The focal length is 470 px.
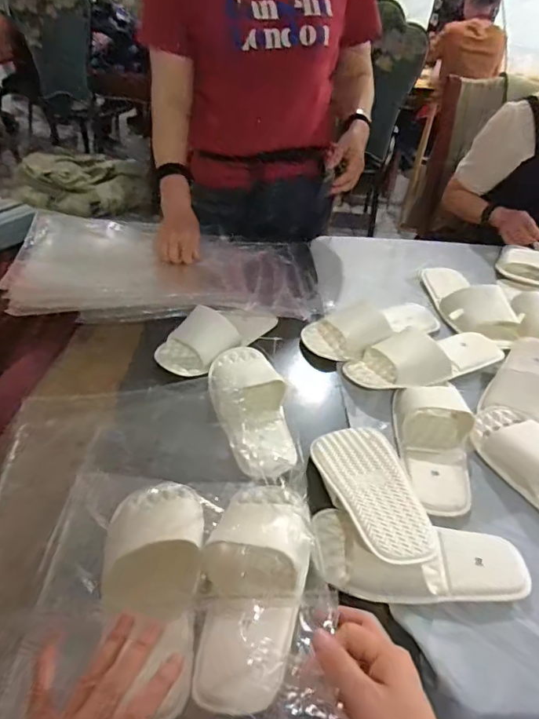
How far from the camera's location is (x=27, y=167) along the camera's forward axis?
2.29 meters

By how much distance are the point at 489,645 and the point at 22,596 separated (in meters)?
0.45

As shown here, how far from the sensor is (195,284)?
3.034 feet

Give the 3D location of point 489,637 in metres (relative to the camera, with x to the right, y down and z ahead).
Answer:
(0.217, 0.275, 0.448)

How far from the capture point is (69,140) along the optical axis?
8.178 feet

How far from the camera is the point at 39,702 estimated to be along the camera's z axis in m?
0.34

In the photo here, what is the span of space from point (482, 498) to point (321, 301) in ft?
1.50

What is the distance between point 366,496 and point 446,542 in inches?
4.22

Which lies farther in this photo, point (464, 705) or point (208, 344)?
point (208, 344)

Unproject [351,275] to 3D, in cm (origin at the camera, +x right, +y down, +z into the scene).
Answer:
(17.0, -17.3, 96.7)

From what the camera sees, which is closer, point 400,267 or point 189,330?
point 189,330

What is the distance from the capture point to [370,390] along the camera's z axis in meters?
0.69

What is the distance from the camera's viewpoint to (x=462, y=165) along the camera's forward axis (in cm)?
116.3

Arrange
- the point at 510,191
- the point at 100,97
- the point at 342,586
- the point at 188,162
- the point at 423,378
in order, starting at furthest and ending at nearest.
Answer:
1. the point at 100,97
2. the point at 510,191
3. the point at 188,162
4. the point at 423,378
5. the point at 342,586

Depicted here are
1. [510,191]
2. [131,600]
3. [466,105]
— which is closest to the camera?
[131,600]

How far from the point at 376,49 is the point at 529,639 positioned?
1878mm

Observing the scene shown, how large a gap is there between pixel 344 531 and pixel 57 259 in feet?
2.23

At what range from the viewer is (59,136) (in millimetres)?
2458

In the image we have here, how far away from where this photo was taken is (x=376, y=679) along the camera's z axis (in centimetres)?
32.8

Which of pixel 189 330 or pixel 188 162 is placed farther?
pixel 188 162

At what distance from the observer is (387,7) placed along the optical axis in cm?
165.4

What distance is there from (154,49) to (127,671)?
0.94m

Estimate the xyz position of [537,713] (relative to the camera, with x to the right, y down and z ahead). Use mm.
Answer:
(243, 322, 408)
